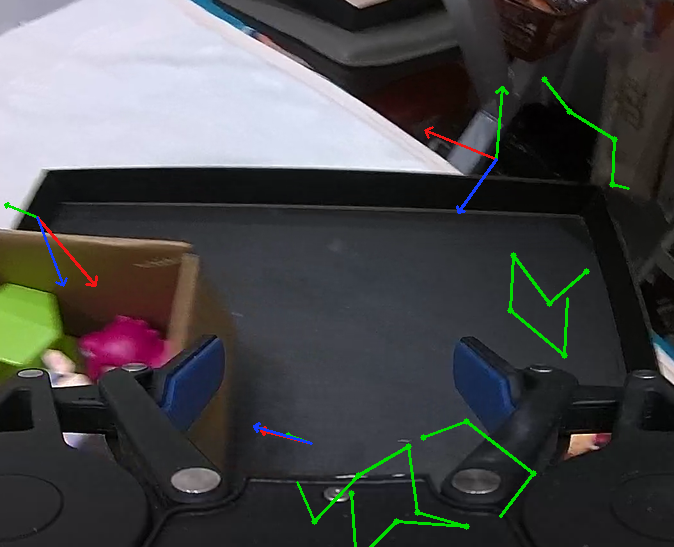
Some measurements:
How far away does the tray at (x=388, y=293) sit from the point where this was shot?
11.0 inches.

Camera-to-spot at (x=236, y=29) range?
17.7 inches.

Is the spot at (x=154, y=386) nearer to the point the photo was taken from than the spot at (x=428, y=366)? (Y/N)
Y.

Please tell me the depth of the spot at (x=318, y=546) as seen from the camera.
1.9 inches.

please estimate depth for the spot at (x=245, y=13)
21.5 inches.

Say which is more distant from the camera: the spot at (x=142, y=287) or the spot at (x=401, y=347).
The spot at (x=401, y=347).

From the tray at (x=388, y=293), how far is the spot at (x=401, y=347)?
1.4 inches.

